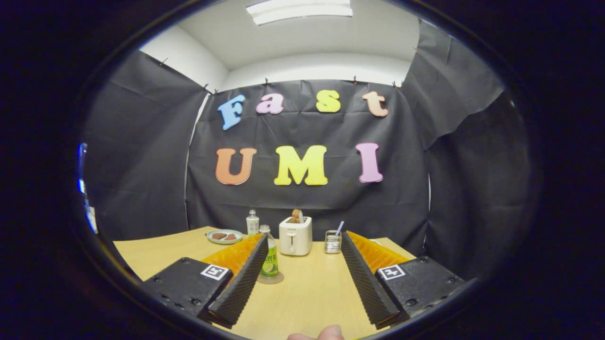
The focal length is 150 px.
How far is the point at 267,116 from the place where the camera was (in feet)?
3.431

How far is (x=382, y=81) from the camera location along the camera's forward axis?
1029mm

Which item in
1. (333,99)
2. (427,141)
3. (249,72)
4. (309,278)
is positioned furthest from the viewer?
(249,72)

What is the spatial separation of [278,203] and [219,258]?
0.851 meters

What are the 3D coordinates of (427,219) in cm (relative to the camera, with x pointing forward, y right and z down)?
(73.5, 81.7, 36.3)

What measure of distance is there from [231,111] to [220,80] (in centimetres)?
95.8

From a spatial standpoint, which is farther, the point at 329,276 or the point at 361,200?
the point at 361,200

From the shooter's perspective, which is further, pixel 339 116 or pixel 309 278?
pixel 339 116

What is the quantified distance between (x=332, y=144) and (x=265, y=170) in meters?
0.476

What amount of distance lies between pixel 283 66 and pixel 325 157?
1.355m

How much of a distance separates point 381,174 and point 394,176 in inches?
3.93

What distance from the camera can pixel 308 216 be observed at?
88.3cm

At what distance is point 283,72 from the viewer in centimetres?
123.9

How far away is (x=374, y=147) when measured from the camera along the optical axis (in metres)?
0.919

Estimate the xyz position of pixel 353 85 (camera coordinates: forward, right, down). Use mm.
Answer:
(1039, 397, -849)

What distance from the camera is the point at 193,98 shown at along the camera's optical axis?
0.958 m

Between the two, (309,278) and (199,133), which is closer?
(309,278)

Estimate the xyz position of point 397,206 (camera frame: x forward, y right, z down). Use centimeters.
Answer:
(82.7, 58.1, 24.6)

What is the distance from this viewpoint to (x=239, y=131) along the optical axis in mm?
1043

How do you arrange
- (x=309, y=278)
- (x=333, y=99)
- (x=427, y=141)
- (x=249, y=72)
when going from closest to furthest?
(x=309, y=278), (x=427, y=141), (x=333, y=99), (x=249, y=72)

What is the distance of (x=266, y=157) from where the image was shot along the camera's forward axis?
98.3 centimetres

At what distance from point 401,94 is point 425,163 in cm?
70.7

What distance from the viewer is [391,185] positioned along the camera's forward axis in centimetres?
86.5
